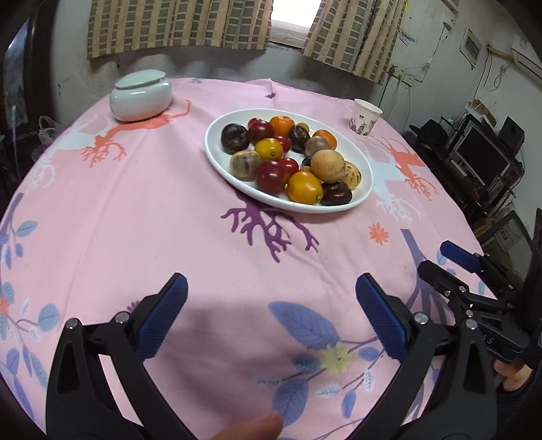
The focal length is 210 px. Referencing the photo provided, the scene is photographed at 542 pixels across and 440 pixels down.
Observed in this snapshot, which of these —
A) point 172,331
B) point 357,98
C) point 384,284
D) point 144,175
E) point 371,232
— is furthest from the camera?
point 357,98

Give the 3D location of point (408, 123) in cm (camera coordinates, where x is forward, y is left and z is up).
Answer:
(111.0, -95.7, 63.3)

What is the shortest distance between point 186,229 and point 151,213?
0.155 feet

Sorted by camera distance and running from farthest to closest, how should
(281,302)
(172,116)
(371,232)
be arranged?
(172,116) → (371,232) → (281,302)

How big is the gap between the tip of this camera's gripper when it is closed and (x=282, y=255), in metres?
0.077

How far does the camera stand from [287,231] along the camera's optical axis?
0.222 metres

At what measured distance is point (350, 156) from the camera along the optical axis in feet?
1.101

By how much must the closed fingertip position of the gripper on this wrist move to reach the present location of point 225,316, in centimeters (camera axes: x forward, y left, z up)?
(2.6, 3.8, -5.0)

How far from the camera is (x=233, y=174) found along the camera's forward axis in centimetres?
24.1

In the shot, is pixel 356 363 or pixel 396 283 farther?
pixel 396 283

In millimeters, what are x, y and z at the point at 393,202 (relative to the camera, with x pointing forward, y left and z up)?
(309, -209, 21)

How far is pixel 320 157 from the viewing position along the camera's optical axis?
0.743ft

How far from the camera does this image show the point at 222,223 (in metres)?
0.216

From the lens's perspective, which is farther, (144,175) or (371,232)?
(371,232)

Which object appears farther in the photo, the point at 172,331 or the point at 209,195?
the point at 209,195

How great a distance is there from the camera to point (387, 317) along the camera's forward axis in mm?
71

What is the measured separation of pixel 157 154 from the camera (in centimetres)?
25.9

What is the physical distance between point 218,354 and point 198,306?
0.146 feet

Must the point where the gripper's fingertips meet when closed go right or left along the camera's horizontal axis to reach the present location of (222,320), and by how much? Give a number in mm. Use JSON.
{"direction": "left", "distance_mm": 40}

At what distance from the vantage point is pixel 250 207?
8.68 inches

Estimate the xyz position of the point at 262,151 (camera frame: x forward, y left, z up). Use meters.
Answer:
(0.254, 0.010, 0.080)

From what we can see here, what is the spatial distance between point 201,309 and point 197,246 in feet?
0.204

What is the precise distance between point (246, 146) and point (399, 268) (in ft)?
0.870

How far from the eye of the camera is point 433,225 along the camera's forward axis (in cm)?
29.2

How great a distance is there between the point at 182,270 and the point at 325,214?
17.7cm

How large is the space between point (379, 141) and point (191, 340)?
551mm

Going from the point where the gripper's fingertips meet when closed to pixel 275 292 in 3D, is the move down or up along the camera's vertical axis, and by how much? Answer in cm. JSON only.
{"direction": "down", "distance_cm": 3.6}
